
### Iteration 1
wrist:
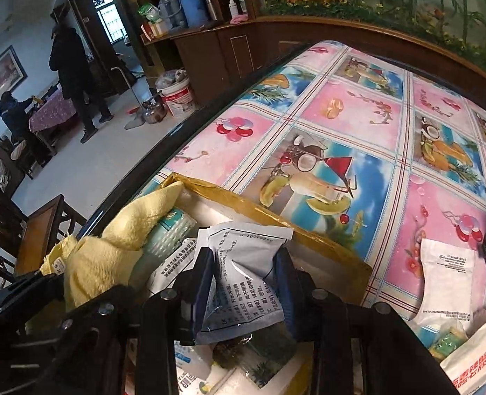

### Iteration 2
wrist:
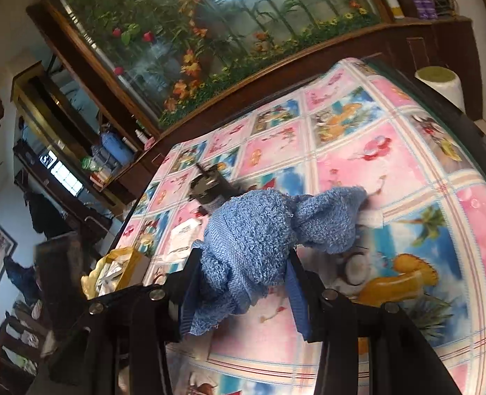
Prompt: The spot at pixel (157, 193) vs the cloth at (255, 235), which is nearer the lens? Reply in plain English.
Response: The cloth at (255, 235), it seems.

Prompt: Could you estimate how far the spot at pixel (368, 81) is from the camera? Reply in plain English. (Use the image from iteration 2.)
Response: The camera is 31.3 cm from the spot at pixel (368, 81).

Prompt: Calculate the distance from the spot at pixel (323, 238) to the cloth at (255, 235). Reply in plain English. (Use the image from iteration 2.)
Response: Around 5.6 cm, point to point.

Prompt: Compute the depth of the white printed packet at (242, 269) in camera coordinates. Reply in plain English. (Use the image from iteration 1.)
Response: The white printed packet at (242, 269) sits about 10.7 cm away.

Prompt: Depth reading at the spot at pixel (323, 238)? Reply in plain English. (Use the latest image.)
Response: 13.8 cm.

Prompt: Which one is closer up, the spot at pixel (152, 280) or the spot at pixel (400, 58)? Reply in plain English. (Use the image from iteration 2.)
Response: The spot at pixel (152, 280) sits closer.

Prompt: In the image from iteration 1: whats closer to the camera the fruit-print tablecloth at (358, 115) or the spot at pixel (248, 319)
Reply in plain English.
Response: It's the spot at pixel (248, 319).

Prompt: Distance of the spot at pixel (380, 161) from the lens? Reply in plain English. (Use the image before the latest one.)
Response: The spot at pixel (380, 161) sits about 19.4 cm away.

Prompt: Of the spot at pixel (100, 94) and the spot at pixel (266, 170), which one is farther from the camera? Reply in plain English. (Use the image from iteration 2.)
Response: My answer is the spot at pixel (100, 94).

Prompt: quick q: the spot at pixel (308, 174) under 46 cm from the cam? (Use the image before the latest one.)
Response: Yes.

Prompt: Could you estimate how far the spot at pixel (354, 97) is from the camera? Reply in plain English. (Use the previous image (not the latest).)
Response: The camera is 26.3 cm from the spot at pixel (354, 97).

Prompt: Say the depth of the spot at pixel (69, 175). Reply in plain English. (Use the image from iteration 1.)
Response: 176.8 cm, roughly.

